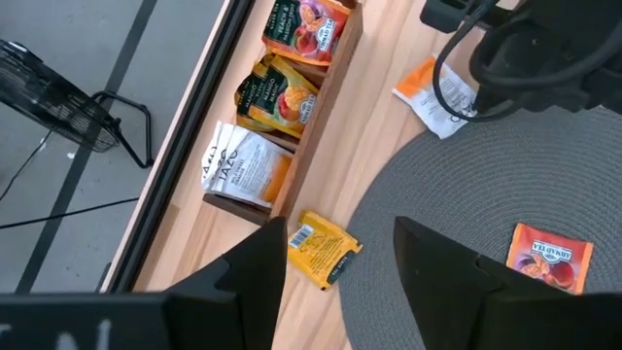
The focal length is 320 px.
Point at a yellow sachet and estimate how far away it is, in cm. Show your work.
Location: (326, 249)
Opposite edges: (296, 230), (342, 267)
Size in the image = sqrt((342 - 296)^2 + (267 - 230)^2) = 59 px
Physical size ≈ 6.1 cm
Distance from the camera = focal length * physical size / size in the image = 320 * 6.1 / 59 = 33.1 cm
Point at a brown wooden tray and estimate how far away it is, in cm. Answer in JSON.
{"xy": [293, 167], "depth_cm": 30.2}
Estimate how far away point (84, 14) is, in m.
1.480
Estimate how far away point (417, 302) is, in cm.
8.7
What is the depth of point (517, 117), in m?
0.313
